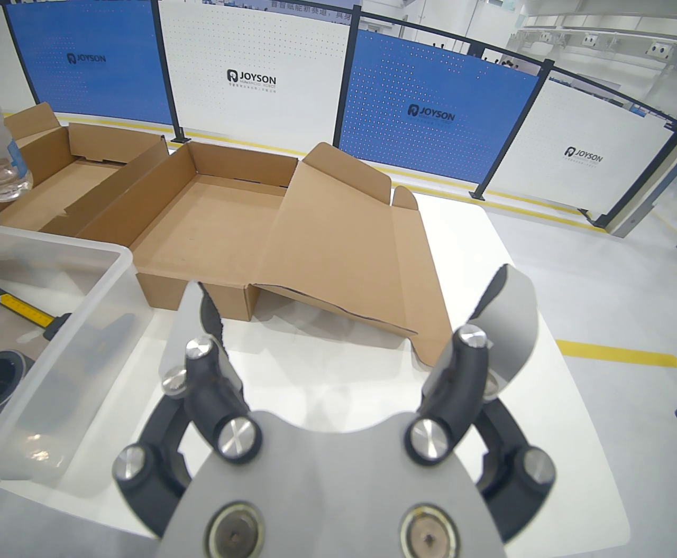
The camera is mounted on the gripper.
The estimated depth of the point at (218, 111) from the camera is 7 ft.
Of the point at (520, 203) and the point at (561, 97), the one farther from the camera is the point at (520, 203).
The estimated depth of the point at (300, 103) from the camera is 7 ft.
